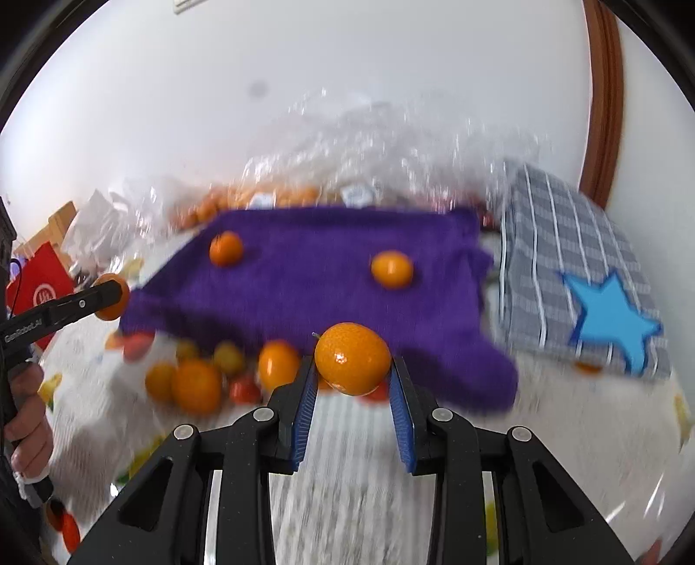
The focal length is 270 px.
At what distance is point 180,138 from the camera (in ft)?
1.373

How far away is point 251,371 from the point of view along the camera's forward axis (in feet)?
0.625

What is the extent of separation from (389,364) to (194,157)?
0.587 m

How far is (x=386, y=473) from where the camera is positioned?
0.441ft

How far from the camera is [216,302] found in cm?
25.4

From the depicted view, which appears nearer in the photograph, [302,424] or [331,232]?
[302,424]

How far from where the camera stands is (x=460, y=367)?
153 mm

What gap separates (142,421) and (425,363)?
0.746 ft

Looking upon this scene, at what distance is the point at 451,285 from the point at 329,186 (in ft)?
0.845

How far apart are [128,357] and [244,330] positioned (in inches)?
6.13

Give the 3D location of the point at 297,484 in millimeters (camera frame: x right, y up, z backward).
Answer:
(-32, -114, -130)

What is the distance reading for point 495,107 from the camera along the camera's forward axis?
0.337 meters

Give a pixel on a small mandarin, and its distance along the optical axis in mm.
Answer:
(352, 358), 105 mm

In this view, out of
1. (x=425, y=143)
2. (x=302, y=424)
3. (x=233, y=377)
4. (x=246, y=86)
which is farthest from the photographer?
(x=246, y=86)

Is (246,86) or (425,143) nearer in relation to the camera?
(425,143)

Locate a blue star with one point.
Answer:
(608,321)

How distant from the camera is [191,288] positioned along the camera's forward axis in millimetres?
274

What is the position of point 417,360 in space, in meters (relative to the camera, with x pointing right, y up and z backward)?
(0.041, -0.041, -0.162)

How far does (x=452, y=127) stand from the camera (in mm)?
269
